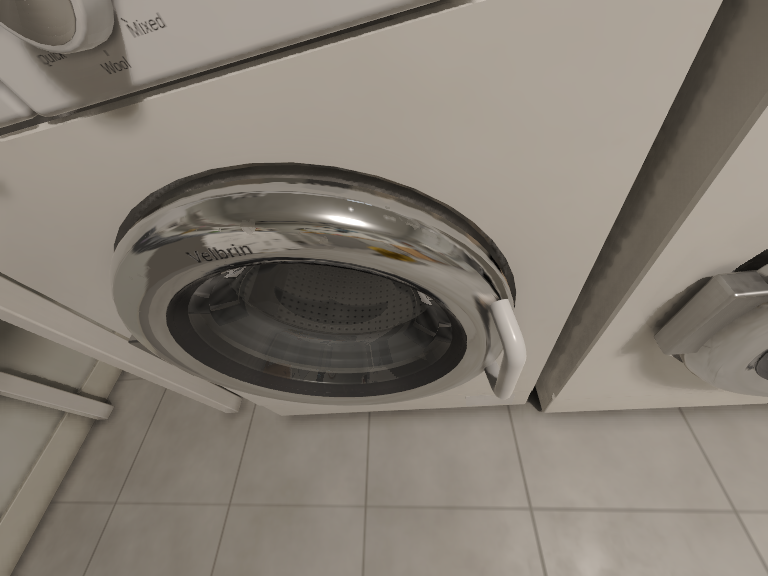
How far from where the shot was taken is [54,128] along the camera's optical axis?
19.6 cm

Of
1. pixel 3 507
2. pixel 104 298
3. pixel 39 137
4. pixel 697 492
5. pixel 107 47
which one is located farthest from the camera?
pixel 3 507

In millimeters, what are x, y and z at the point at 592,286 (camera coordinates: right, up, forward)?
(254, 2, 369)

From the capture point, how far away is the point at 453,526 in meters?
0.59

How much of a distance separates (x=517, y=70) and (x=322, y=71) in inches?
4.24

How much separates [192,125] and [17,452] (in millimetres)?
1120

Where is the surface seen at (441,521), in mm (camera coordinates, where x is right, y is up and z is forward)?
(114, -464, 602)

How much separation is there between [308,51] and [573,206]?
0.704 ft

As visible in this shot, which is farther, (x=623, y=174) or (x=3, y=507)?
(x=3, y=507)

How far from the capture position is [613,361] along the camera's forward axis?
1.408 feet

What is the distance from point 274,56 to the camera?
16.5cm

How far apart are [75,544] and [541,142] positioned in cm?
123.3

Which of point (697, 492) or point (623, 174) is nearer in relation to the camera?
point (623, 174)

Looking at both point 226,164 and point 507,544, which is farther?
point 507,544

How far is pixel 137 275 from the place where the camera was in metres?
0.24

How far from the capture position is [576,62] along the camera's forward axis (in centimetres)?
16.4

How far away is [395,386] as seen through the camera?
489mm

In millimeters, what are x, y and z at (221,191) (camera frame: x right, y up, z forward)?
(-113, 67, 210)

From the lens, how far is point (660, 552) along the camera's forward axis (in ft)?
1.68

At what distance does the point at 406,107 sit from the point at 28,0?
0.569 ft

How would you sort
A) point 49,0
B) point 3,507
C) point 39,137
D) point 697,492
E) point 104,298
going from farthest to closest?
point 3,507, point 697,492, point 104,298, point 39,137, point 49,0

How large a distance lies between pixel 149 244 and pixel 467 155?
238 millimetres

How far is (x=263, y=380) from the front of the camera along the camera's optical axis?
475 millimetres
